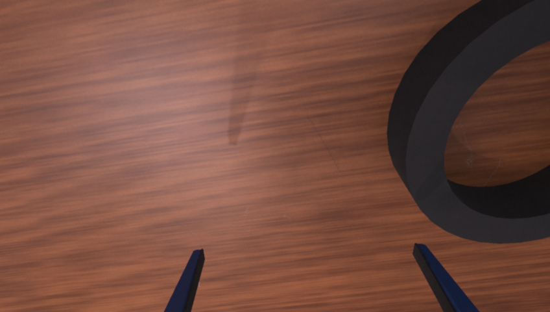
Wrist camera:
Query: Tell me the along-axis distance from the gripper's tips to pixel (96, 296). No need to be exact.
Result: 5cm
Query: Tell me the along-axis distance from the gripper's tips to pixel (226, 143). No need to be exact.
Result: 4cm
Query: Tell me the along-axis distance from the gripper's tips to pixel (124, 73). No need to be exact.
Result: 4cm
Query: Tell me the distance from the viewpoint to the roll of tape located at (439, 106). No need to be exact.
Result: 11cm
